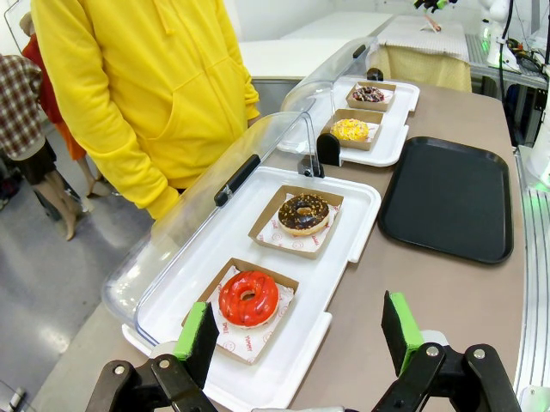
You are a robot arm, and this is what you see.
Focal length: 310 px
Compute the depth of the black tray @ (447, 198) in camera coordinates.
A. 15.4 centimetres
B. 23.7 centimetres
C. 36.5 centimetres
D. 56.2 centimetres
D.
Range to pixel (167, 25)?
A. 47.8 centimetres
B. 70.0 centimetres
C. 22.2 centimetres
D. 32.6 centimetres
A.
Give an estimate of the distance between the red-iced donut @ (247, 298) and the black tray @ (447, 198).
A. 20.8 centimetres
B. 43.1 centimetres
B.
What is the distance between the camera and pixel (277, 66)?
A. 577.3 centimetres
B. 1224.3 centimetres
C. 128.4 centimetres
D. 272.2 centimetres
C.
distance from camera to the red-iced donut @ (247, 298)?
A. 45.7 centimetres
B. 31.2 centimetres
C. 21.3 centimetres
A.
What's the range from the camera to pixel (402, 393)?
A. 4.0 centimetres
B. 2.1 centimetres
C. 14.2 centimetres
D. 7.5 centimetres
D.
